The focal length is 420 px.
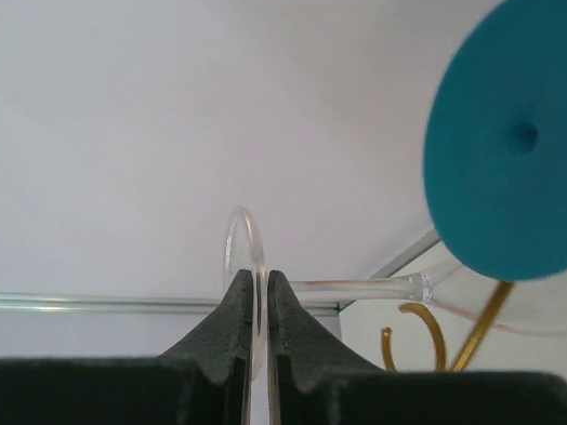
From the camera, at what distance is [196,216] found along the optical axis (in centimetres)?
60.9

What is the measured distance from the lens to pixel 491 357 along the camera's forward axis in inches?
21.43

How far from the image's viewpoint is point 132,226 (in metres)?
0.620

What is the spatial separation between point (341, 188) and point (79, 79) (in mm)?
340

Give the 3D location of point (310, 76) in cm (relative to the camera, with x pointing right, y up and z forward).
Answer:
(2.4, 12.6, 39.7)

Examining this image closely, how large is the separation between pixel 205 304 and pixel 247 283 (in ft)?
2.854

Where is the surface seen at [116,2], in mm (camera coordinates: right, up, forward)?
(-126, 158, 316)

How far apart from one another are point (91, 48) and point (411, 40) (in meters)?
0.271

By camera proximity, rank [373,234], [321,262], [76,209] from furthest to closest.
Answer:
[321,262] → [373,234] → [76,209]

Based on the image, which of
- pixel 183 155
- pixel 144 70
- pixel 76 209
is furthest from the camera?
pixel 76 209

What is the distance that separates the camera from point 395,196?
0.603m

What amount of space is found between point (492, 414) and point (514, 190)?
91 mm

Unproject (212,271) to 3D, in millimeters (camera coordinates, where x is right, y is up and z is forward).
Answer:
(-136, -114, 804)

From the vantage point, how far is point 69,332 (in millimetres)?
862

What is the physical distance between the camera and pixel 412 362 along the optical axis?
70.5cm

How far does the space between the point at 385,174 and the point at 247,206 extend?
191 mm

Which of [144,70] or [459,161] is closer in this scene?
[459,161]

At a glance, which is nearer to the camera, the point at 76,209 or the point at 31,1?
the point at 31,1

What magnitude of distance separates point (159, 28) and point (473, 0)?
25.0 cm

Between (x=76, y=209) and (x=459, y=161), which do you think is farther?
(x=76, y=209)

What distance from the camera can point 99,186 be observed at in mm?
522

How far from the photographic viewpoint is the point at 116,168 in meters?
0.491

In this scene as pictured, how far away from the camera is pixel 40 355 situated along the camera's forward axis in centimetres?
82.7
